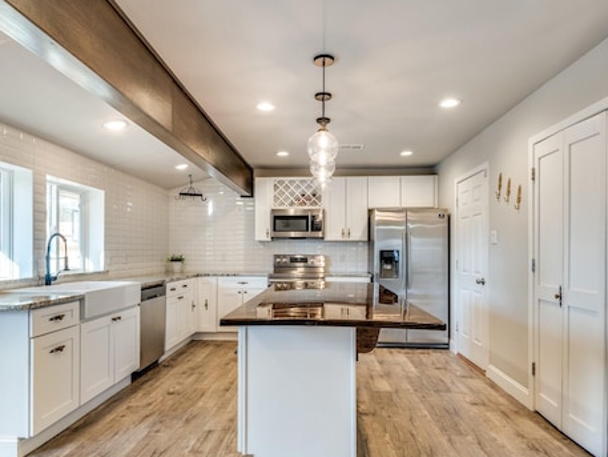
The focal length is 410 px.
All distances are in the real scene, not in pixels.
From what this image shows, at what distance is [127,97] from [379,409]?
8.62 ft

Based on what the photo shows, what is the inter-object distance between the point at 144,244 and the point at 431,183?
148 inches

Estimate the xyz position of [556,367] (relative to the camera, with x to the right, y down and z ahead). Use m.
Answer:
(1.69, 0.93, 2.68)

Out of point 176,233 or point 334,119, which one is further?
point 176,233

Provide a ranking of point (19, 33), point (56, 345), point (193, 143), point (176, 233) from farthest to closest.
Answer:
point (176, 233), point (193, 143), point (56, 345), point (19, 33)

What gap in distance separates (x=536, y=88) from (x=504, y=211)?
1.00m

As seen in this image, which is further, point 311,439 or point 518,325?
point 518,325

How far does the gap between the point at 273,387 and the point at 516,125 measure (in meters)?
2.78

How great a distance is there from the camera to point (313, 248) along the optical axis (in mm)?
5716

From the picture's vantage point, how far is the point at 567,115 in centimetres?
264

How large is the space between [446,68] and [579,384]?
2.11 meters

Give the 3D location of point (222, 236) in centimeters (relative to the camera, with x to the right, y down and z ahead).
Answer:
(-115, 12, 579)

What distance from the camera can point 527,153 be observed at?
123 inches

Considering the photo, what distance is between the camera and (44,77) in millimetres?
2388

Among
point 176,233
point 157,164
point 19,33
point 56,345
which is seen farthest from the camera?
point 176,233

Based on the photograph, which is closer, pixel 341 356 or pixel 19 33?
pixel 19 33

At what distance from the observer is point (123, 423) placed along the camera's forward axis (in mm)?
2787

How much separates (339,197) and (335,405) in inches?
144

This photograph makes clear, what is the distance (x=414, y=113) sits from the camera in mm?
3475

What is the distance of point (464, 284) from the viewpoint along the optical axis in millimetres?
4468

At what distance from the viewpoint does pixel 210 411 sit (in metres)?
2.98

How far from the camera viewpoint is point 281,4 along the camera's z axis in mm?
1936

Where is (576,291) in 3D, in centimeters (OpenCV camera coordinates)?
(168, 39, 250)
